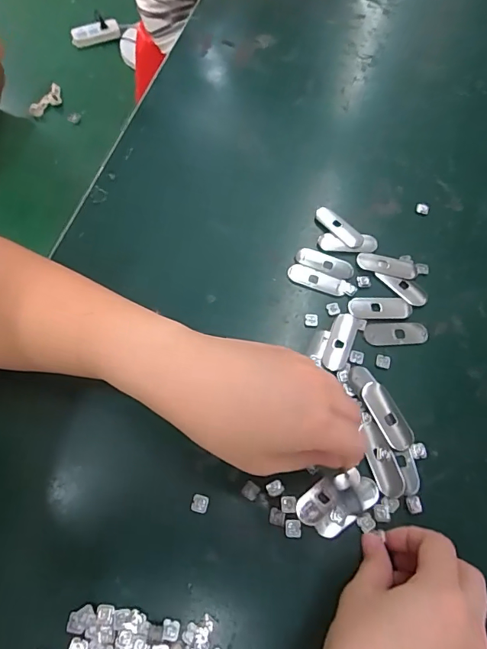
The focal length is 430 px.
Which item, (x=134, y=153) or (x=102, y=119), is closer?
(x=134, y=153)

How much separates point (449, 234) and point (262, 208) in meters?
0.17

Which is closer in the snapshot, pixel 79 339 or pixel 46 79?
pixel 79 339

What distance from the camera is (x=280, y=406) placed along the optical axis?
0.22 meters

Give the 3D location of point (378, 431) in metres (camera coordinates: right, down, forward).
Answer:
(0.096, 0.076, 0.308)

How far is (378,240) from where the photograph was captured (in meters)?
0.38

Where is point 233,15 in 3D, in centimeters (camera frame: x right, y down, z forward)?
(-1.1, -36.2, 50.8)

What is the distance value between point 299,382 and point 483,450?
0.18 m

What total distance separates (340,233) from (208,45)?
0.927ft

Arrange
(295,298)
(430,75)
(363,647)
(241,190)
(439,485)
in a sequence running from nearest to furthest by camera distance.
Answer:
(363,647), (439,485), (295,298), (241,190), (430,75)

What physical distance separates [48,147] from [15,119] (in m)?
0.15

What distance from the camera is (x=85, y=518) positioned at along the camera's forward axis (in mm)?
322

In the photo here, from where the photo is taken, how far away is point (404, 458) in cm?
30.3

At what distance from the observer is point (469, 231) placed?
1.283 ft

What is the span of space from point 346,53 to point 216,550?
0.51 meters

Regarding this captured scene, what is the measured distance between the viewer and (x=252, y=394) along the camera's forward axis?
0.22 metres

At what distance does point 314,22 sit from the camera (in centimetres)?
50.4

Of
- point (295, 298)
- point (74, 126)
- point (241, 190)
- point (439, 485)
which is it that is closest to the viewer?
point (439, 485)

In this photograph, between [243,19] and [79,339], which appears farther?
[243,19]

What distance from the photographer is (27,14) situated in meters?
1.49

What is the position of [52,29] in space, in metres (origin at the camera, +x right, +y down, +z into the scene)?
(-0.649, -1.001, 1.469)

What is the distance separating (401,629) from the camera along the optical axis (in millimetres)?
195

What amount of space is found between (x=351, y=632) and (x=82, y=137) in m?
1.42
